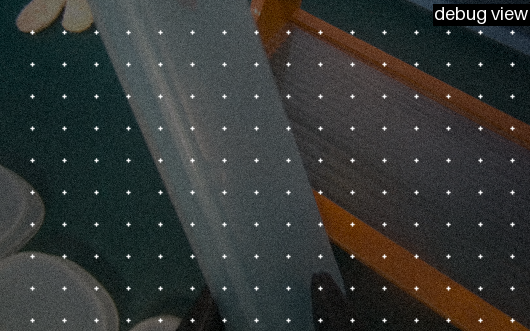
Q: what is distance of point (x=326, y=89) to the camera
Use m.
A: 0.218 m
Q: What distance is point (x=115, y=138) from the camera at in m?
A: 0.174 m
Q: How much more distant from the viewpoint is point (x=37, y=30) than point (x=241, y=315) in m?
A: 0.140 m
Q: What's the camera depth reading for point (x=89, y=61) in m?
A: 0.206 m
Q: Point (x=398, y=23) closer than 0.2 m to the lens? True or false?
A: false
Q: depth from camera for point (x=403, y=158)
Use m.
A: 0.193 m
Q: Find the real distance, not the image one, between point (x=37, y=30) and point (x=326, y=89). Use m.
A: 0.288 m
